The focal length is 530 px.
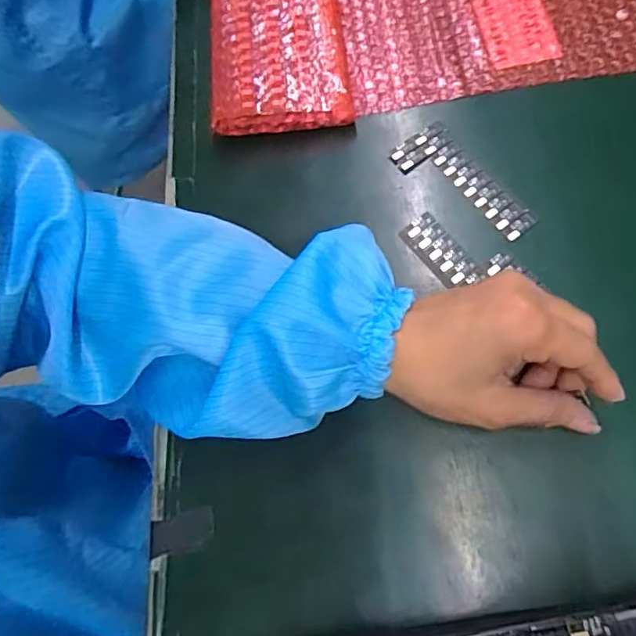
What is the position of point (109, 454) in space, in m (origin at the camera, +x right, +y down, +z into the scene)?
(-0.168, 0.109, 0.479)

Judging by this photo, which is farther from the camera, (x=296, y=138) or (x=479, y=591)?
(x=296, y=138)

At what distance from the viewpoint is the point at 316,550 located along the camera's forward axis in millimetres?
291

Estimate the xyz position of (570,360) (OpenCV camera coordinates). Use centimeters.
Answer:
(11.6, 1.9, 23.6)

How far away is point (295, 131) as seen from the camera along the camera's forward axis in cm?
36.0

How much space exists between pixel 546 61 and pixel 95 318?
0.336m

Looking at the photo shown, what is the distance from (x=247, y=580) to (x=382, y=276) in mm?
169

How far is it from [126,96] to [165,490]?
547 millimetres

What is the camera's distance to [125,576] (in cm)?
38.3

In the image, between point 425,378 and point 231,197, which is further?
point 231,197

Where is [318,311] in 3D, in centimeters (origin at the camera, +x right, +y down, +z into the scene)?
(0.1, -0.4, 25.2)

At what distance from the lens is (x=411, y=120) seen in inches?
13.74

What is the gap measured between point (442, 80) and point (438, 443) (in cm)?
24.8

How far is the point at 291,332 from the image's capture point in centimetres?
25.0

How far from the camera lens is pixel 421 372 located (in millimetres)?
252

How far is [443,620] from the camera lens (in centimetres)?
26.6

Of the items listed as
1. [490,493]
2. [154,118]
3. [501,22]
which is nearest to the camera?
[490,493]

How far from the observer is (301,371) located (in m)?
0.251

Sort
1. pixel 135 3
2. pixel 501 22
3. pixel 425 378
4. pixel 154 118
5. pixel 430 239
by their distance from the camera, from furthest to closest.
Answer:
pixel 154 118, pixel 135 3, pixel 501 22, pixel 430 239, pixel 425 378

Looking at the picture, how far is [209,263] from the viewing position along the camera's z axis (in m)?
0.284

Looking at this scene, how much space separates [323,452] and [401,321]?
0.294 ft

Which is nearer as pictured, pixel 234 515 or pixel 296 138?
pixel 234 515

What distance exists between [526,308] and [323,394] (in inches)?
3.98
